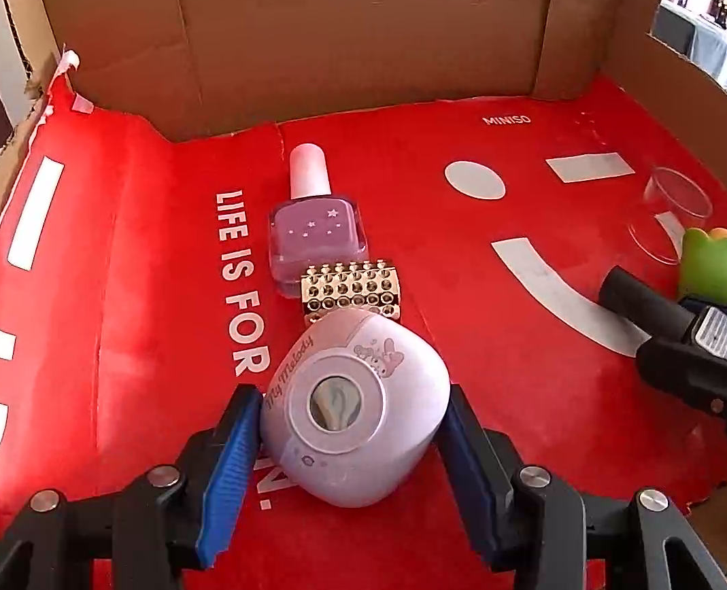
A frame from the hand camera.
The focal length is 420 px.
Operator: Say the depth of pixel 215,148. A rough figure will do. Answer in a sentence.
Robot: It's about 8 inches away.
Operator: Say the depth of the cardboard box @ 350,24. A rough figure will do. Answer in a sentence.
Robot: It's about 7 inches away.
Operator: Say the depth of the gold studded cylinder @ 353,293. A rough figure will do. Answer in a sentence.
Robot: It's about 5 inches away.
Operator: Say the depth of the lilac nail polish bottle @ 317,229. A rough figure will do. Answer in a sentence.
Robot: It's about 6 inches away.
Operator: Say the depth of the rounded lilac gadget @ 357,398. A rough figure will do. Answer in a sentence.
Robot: It's about 4 inches away.
